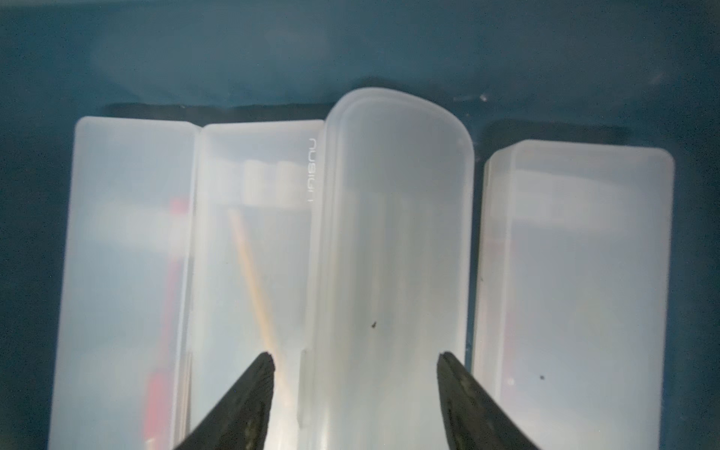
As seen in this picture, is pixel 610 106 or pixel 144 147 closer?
pixel 610 106

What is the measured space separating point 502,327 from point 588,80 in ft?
0.327

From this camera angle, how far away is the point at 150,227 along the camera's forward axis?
13.1 centimetres

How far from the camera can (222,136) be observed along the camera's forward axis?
127 mm

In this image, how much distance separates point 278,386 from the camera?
120 mm

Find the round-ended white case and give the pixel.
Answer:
[393,233]

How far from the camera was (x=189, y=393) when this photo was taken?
0.413 ft

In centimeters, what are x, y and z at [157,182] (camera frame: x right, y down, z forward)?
(-10.2, -1.9, 13.1)

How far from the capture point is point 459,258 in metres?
0.114

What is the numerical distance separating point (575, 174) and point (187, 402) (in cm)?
20.6

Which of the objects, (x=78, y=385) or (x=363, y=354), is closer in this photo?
(x=363, y=354)

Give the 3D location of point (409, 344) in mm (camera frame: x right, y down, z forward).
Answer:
(24, 50, 111)

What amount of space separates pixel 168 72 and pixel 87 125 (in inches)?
2.47

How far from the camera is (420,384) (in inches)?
4.36

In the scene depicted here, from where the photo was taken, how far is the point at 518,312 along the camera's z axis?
10.9 cm

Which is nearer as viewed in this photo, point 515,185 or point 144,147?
point 515,185

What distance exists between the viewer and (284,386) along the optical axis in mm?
120

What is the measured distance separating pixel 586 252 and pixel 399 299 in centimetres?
8.1
